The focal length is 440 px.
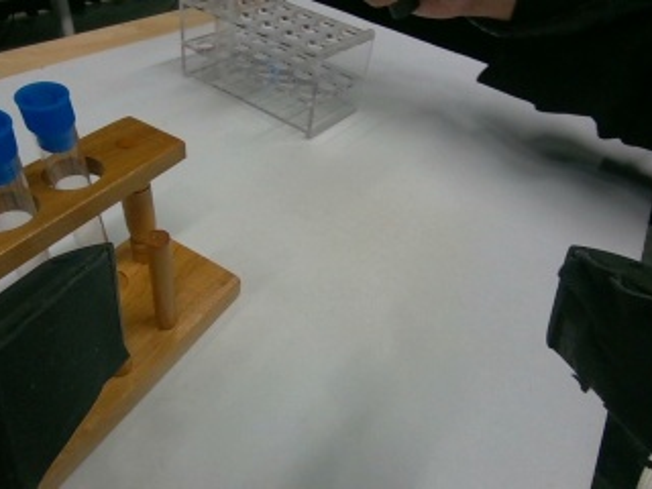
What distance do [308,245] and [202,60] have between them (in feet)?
0.808

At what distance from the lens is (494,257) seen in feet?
0.995

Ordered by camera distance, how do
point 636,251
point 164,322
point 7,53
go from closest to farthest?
1. point 164,322
2. point 636,251
3. point 7,53

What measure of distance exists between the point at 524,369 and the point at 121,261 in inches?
8.73

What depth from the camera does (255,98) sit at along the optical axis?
0.403 m

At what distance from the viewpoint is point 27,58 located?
43.6 cm

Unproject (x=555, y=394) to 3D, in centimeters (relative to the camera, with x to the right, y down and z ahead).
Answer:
(11.7, 7.7, 23.4)

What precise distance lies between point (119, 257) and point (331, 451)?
0.473ft

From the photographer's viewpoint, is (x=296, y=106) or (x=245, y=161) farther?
(x=296, y=106)

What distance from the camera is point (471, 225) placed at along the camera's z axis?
0.325 m

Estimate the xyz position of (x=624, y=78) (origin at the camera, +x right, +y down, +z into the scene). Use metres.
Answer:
(0.221, -0.123, 0.344)

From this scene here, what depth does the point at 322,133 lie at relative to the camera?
386 mm

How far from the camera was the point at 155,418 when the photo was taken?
7.43 inches

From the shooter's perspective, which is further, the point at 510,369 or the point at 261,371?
the point at 510,369

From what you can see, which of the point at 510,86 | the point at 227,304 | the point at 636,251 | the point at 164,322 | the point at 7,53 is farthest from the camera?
the point at 7,53

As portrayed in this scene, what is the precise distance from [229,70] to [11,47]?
5.810 ft

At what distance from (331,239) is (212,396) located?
0.128 metres

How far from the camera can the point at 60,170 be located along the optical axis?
0.501ft

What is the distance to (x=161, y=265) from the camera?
17.4 cm

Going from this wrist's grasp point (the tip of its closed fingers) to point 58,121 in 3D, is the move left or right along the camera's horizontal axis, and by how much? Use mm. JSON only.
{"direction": "left", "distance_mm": 89}

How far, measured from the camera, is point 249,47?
0.364m

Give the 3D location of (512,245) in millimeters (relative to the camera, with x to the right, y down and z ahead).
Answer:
(128, 1, 316)

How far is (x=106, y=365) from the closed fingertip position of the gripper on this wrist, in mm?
56

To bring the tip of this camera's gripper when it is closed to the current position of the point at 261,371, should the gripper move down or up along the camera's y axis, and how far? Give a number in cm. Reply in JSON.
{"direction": "down", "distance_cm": 5.5}

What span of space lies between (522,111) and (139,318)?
0.441 meters

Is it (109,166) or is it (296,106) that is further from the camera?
(296,106)

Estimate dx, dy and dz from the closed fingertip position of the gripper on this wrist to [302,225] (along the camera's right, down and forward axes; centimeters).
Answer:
(-1.7, -2.1, 18.2)
